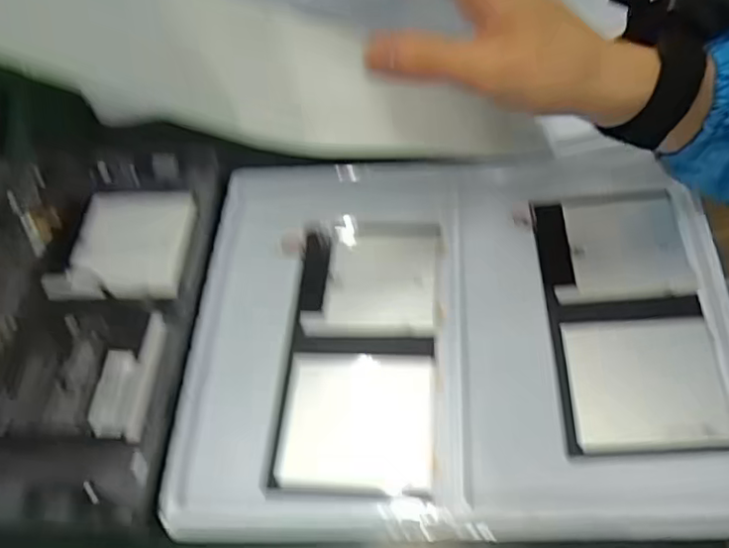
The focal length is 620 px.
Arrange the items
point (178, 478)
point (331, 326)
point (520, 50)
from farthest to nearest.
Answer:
point (331, 326) > point (178, 478) > point (520, 50)

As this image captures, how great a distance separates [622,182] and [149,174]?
0.331m

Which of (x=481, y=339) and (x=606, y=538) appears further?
(x=481, y=339)

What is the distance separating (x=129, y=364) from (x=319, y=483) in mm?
133

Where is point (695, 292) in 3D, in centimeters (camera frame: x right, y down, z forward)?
(20.0, 1.1, 35.5)

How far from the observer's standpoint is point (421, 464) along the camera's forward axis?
1.079ft

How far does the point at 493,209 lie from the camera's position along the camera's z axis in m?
0.420

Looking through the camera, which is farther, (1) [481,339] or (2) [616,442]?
(1) [481,339]

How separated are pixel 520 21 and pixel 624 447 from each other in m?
0.224

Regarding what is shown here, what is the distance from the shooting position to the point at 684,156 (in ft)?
1.138

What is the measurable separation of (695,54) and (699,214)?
106mm

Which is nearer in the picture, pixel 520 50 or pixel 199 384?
pixel 520 50

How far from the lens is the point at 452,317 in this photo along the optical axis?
0.376 meters

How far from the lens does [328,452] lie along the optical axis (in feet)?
1.116

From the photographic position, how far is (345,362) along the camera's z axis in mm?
369

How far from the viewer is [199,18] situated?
1.073 ft

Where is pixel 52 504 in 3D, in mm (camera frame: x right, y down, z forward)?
(-160, 120, 332)

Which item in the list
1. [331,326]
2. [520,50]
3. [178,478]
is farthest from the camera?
[331,326]

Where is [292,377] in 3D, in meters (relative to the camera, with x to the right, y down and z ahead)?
(-0.042, 0.061, 0.370)

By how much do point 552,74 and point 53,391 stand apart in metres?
0.323

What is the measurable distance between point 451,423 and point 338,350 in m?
0.082

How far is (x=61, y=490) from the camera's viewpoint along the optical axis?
336 mm

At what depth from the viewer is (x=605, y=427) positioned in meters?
0.326
